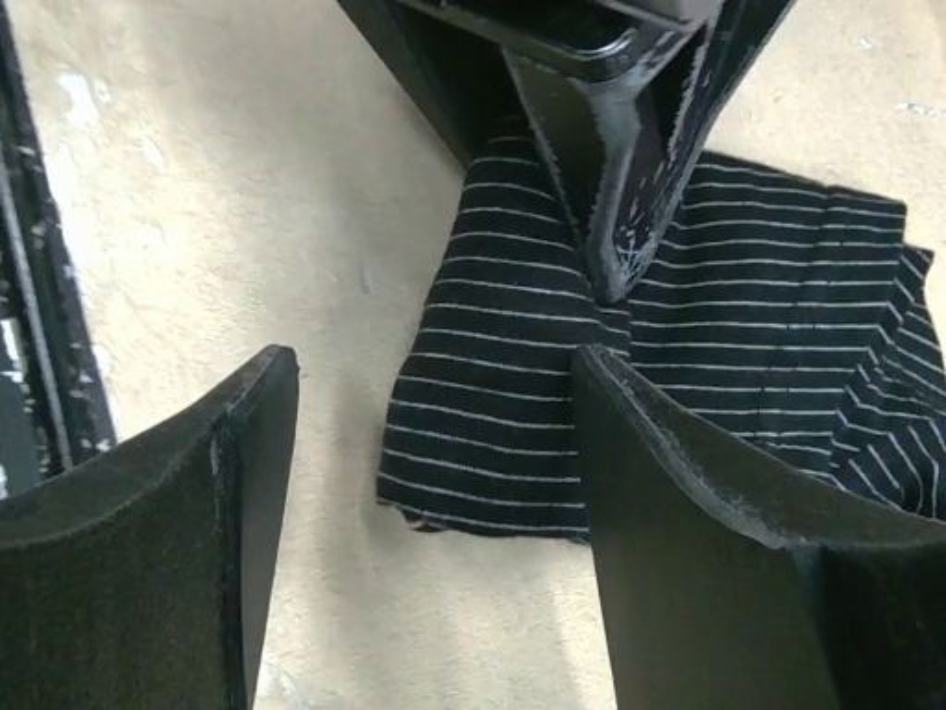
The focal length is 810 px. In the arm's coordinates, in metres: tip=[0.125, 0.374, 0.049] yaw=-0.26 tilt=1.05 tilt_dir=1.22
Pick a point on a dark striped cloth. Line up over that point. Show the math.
Dark striped cloth: at (773, 326)
Spot straight below the gripper: (424, 365)
Error right in the picture: about 0.082 m
Error up in the picture: about 0.009 m
Picture right, in the arm's axes = (cos(yaw), sin(yaw)) = (cos(-0.26), sin(-0.26)) = (0.966, -0.257)
Picture up, in the arm's axes = (-sin(yaw), cos(yaw)) = (0.257, 0.966)
Move = error right * picture right + error up * picture up = 0.082 * (0.966, -0.257) + 0.009 * (0.257, 0.966) = (0.082, -0.012) m
New position = tip + move = (0.125, 0.374) + (0.082, -0.012) = (0.207, 0.362) m
Distance to move = sqrt(0.082^2 + (-0.012)^2) = 0.083 m
Lined up before the move (within 0.02 m)? 0.083 >= 0.02, so no
